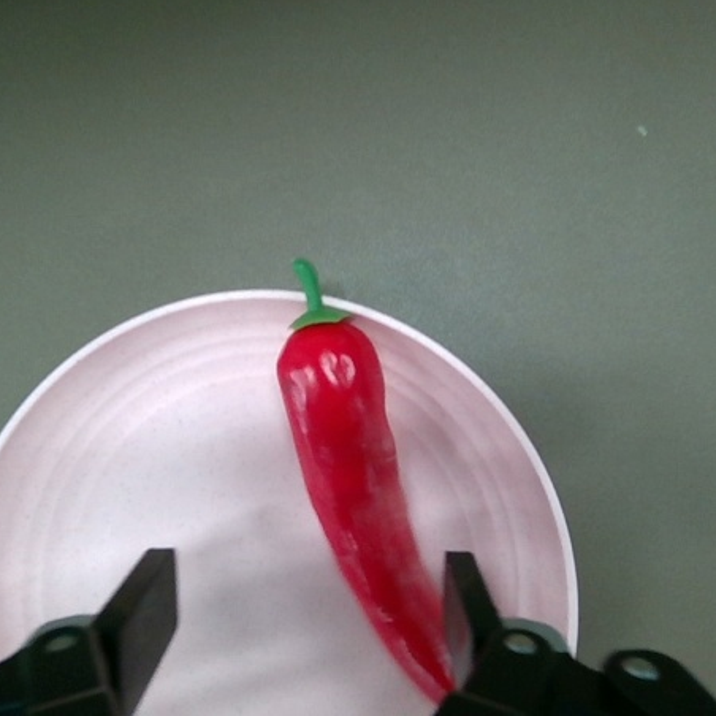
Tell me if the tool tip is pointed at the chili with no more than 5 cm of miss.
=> Yes
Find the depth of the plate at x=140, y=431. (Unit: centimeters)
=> 21
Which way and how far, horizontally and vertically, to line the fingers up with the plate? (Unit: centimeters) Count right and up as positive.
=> (-6, +3)
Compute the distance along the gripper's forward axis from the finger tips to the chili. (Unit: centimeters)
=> 3
